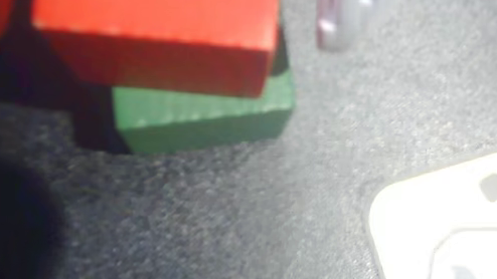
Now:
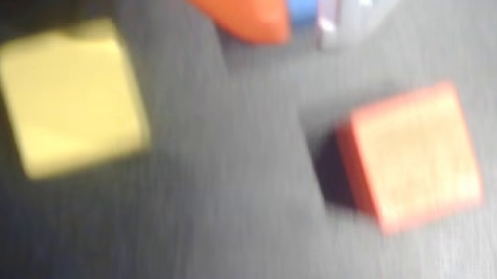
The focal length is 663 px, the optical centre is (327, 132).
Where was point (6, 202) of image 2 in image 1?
out of view
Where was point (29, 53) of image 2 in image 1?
out of view
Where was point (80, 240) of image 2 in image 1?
out of view
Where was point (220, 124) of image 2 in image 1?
out of view
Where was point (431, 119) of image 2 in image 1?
out of view
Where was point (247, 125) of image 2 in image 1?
out of view
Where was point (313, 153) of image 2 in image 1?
out of view
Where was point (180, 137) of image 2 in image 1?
out of view
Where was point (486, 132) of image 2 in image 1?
out of view
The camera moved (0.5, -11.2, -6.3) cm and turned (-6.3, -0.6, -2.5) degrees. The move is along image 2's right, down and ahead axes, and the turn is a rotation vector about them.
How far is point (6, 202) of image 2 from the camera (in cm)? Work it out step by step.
Same point in image 1: out of view, so can't triangulate
Depth by eye ≈ 19.1 cm
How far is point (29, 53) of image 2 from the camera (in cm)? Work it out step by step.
Same point in image 1: out of view, so can't triangulate
Depth by eye ≈ 16.6 cm
